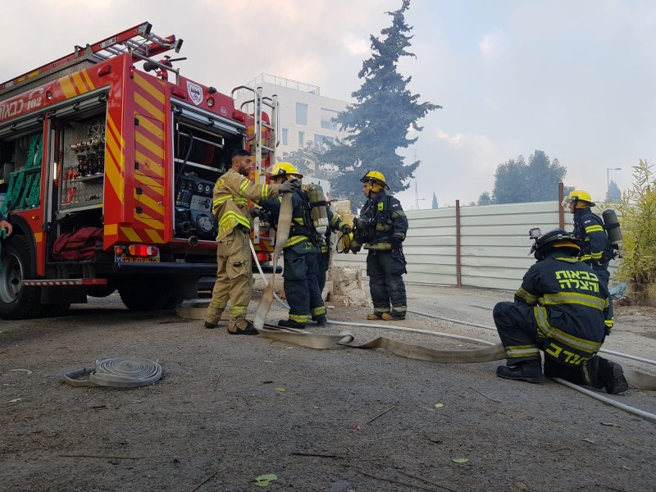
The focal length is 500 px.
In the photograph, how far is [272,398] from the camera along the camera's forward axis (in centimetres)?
281

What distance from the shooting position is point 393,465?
196 cm

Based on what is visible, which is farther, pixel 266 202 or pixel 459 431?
pixel 266 202

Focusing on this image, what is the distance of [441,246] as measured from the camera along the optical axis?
12.5m

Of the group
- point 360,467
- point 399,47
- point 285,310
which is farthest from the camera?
point 399,47

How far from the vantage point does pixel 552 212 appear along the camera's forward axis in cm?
1076

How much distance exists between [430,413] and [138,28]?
17.3ft

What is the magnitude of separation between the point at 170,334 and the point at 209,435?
2.81m

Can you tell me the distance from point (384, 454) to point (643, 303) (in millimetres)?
8623

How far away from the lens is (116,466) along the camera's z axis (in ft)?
6.23

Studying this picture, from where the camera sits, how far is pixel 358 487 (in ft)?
5.80

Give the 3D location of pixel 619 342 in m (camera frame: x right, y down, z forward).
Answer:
(3.38, 1.12, 5.80)

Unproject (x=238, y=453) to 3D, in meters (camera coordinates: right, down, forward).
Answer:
(-0.36, 0.84, 2.03)

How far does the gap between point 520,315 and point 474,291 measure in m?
8.40

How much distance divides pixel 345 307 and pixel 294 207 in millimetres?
3121

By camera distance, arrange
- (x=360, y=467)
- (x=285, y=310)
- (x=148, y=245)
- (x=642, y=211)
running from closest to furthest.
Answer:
(x=360, y=467)
(x=148, y=245)
(x=285, y=310)
(x=642, y=211)

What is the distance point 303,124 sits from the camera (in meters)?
52.1

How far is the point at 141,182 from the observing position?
16.9 ft

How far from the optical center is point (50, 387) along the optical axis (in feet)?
9.94

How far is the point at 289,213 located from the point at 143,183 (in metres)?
1.56

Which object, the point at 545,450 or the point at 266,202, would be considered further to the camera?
the point at 266,202

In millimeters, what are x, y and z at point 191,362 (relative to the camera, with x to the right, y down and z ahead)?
(-995, 852, 3648)

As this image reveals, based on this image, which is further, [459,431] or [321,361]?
[321,361]
